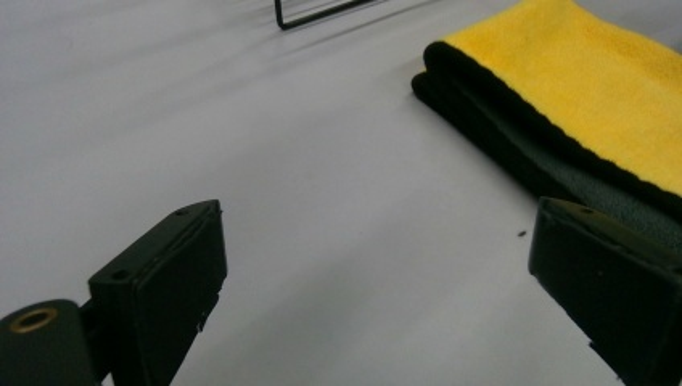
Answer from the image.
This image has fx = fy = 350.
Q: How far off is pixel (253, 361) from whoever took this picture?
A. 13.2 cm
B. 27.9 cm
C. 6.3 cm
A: A. 13.2 cm
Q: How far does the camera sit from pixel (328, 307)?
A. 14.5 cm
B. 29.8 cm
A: A. 14.5 cm
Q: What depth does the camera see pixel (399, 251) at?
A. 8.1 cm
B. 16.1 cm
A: B. 16.1 cm
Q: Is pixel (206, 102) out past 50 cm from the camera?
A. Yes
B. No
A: B. No
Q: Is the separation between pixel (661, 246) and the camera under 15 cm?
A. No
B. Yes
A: B. Yes
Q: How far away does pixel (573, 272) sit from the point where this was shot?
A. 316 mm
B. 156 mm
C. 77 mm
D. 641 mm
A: C. 77 mm
